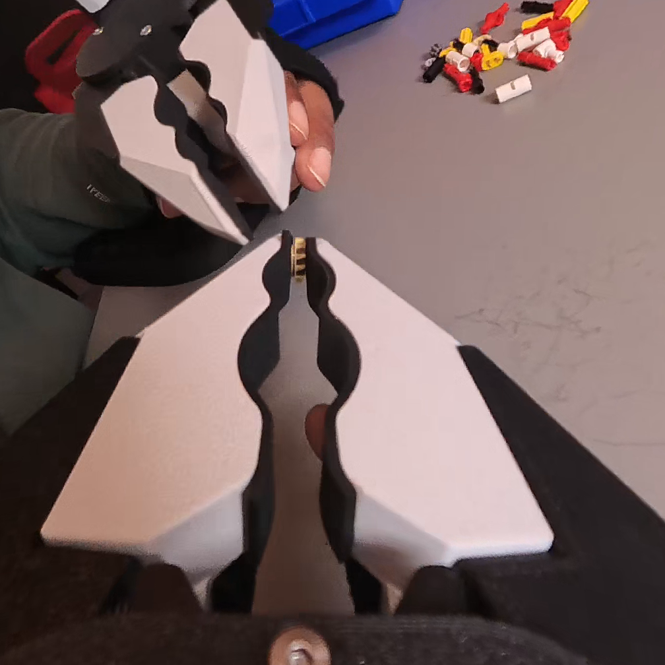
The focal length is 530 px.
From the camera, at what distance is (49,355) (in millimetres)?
310

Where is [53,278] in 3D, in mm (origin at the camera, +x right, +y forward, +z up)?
(-232, 424, 48)

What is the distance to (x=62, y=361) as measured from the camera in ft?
1.037

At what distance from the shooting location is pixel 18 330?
30.4 cm

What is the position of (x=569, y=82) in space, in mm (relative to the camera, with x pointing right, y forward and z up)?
(115, 257, 125)

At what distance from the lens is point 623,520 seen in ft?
0.232

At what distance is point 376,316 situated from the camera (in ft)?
0.336

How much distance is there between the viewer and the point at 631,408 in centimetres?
16.6

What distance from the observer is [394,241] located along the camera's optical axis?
256 mm

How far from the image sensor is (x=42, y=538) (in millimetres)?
64

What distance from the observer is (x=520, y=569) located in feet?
0.214

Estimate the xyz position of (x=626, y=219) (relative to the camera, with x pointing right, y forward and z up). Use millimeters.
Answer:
(108, 201, 44)
